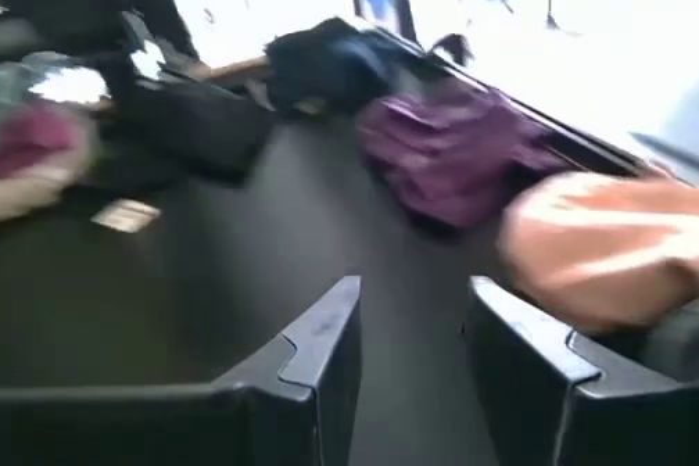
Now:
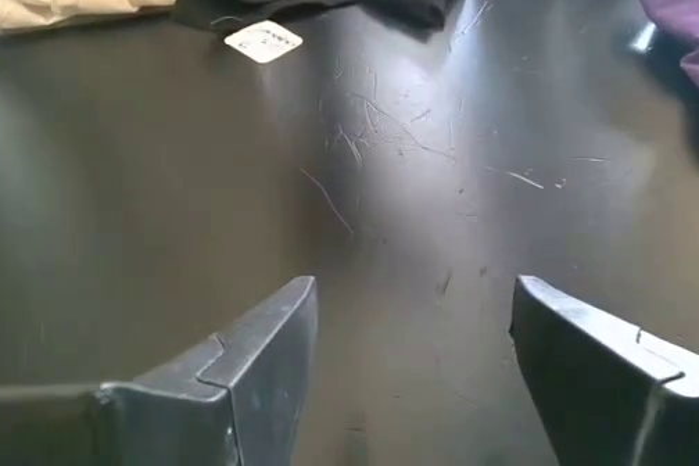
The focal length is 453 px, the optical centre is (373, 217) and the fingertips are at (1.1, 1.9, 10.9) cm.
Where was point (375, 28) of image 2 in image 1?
[208, 189]
